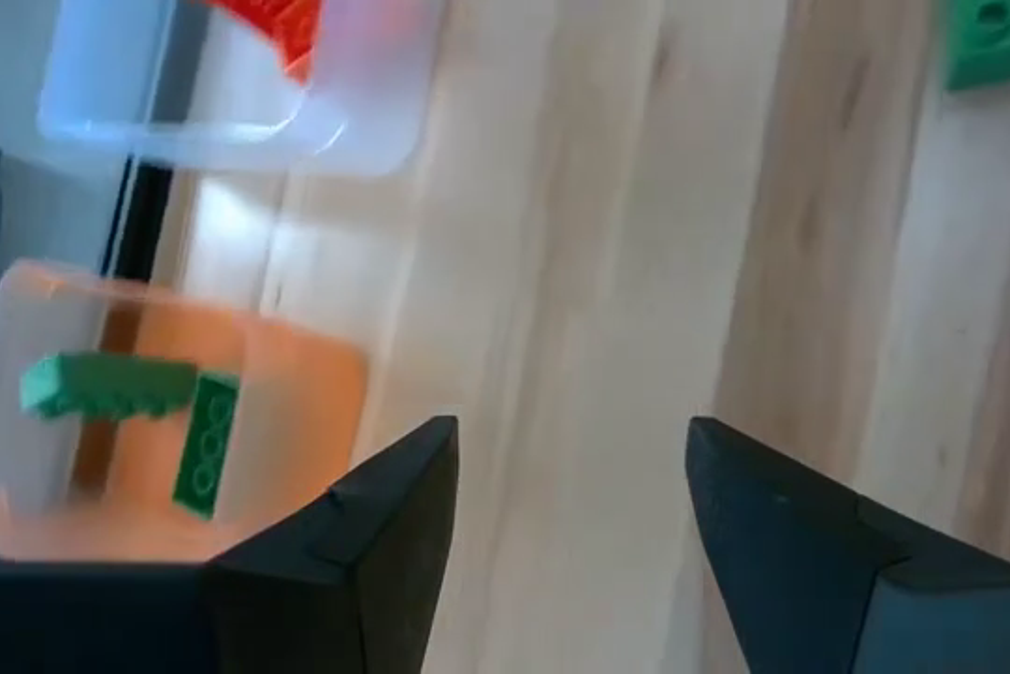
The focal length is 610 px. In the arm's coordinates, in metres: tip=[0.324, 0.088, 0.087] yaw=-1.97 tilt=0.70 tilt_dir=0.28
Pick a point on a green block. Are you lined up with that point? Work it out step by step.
Green block: pixel (201, 467)
Going straight down, the gripper lands at: (703, 448)
Offset right in the picture ≈ -0.213 m
Offset up in the picture ≈ -0.009 m
Picture right, in the arm's axes = (cos(yaw), sin(yaw)) = (cos(-1.97), sin(-1.97)) = (-0.389, -0.921)
Picture up, in the arm's axes = (-sin(yaw), cos(yaw)) = (0.921, -0.389)
Move = offset right × picture right + offset up × picture up = -0.213 × (-0.389, -0.921) + (-0.009) × (0.921, -0.389) = (0.075, 0.200) m
Goal = tip + move = (0.324, 0.088) + (0.075, 0.200) = (0.399, 0.288) m
Length of the move = √(0.075² + 0.200²) = 0.214 m
Lined up (within 0.02 m)? 0.214 ≥ 0.02, so no
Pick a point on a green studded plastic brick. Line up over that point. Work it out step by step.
Green studded plastic brick: pixel (115, 386)
Going straight down, the gripper lands at: (703, 448)
Offset right in the picture ≈ -0.249 m
Offset up in the picture ≈ 0.027 m
Picture right, in the arm's axes = (cos(yaw), sin(yaw)) = (cos(-1.97), sin(-1.97)) = (-0.389, -0.921)
Picture up, in the arm's axes = (-sin(yaw), cos(yaw)) = (0.921, -0.389)
Move = offset right × picture right + offset up × picture up = -0.249 × (-0.389, -0.921) + 0.027 × (0.921, -0.389) = (0.122, 0.219) m
Goal = tip + move = (0.324, 0.088) + (0.122, 0.219) = (0.446, 0.307) m
Length of the move = √(0.122² + 0.219²) = 0.251 m
Already lined up (within 0.02 m)? 0.251 ≥ 0.02, so no
